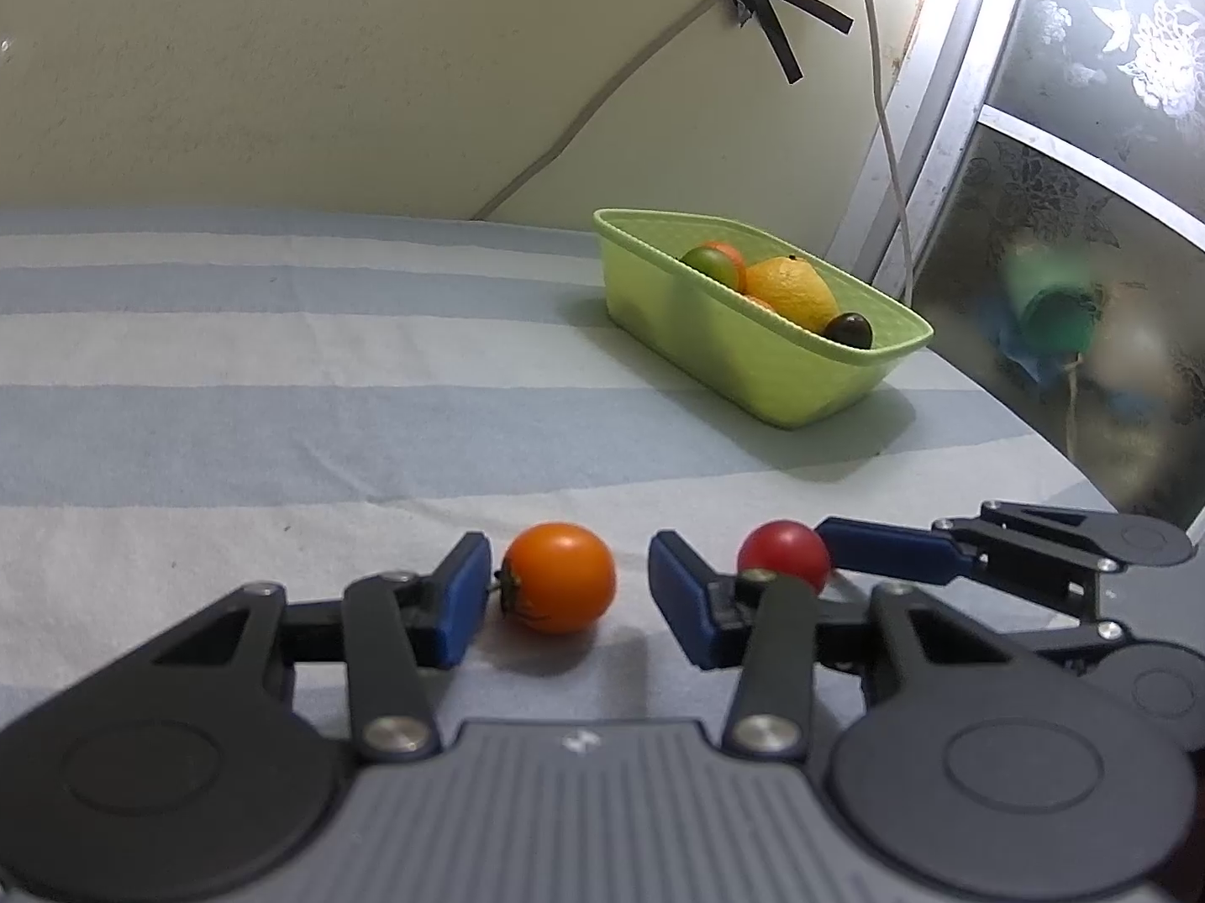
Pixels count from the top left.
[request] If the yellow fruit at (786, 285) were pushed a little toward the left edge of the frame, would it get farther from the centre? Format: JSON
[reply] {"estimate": "no"}
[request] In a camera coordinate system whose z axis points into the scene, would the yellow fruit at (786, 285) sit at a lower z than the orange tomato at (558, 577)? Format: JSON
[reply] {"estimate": "no"}
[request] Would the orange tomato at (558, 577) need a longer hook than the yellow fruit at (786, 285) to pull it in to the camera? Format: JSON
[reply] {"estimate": "no"}
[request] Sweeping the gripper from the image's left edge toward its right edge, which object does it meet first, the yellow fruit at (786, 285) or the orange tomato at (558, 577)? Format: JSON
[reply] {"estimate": "the orange tomato"}
